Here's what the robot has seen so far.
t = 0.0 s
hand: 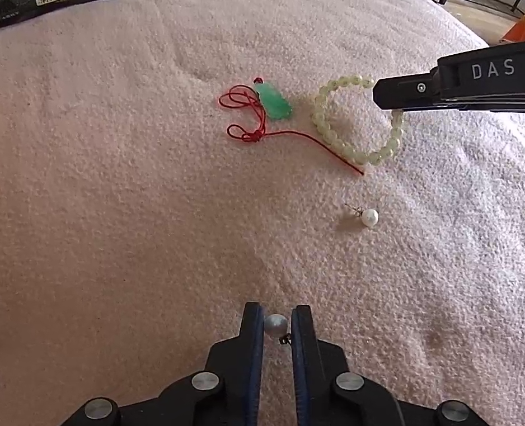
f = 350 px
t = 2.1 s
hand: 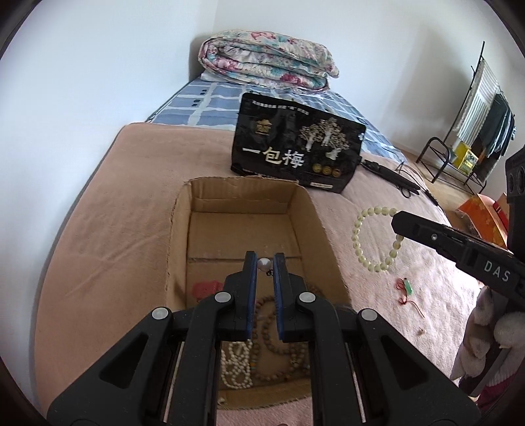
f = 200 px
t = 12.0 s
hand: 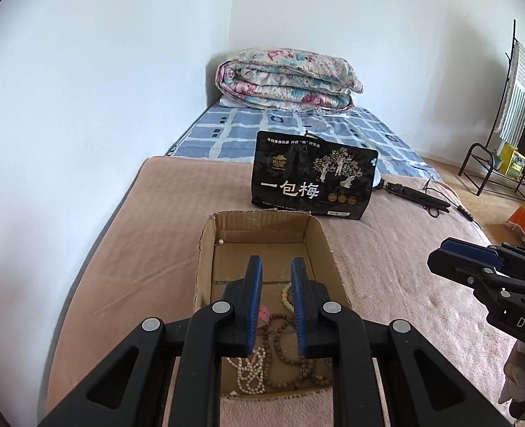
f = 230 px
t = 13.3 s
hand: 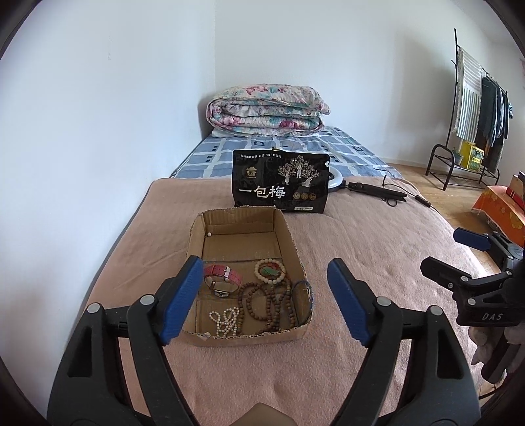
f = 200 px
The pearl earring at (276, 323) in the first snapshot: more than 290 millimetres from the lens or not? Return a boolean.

false

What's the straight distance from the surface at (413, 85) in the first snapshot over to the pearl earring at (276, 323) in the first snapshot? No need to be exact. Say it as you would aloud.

one hundred thirty-six millimetres

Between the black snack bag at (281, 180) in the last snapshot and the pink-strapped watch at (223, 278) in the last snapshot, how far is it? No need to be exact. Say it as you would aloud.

two hundred eighty-two millimetres

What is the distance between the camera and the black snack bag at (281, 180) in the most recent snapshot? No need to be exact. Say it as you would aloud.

four hundred eighty-three millimetres

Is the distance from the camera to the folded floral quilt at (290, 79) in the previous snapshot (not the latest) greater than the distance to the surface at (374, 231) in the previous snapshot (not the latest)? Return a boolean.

true

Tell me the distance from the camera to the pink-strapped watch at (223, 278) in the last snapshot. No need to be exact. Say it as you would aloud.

two hundred eighty-two millimetres

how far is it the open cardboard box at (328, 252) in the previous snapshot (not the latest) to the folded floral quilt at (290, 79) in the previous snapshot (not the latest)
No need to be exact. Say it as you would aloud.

nine hundred sixty-five millimetres

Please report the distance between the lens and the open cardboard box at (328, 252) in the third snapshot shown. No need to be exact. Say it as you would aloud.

three hundred three millimetres

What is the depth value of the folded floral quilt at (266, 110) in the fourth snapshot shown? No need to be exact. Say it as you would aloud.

one thousand ninety-eight millimetres

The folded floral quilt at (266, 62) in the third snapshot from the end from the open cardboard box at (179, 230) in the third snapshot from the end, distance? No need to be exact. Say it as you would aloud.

nine hundred eighty-two millimetres

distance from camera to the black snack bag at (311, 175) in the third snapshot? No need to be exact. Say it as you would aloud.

four hundred eighteen millimetres

